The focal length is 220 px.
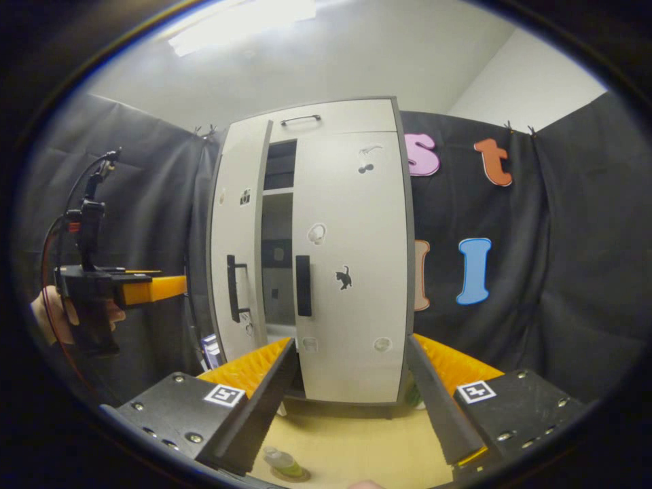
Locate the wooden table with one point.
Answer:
(355,455)

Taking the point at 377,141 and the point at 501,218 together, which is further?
the point at 501,218

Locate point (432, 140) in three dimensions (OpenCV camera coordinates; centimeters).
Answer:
(46.0, -53.4, 77.9)

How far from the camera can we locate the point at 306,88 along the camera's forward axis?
5.083 feet

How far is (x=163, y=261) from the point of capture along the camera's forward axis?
2.329 feet

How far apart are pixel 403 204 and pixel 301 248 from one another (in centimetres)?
25.6

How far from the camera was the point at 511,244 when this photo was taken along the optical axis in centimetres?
70.4

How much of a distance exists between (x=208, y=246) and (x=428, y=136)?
975 millimetres

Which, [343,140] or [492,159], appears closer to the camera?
[343,140]

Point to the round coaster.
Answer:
[305,475]

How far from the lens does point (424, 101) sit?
1.788 meters

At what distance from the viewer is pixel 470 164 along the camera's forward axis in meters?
0.743

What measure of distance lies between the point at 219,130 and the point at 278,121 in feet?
2.096

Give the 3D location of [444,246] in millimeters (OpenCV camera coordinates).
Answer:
(470, 6, 775)

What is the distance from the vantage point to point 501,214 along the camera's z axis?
714 mm

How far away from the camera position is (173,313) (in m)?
0.717

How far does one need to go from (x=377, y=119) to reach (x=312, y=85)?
168.2 centimetres

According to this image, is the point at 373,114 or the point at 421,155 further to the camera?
the point at 421,155

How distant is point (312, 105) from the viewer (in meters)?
0.522
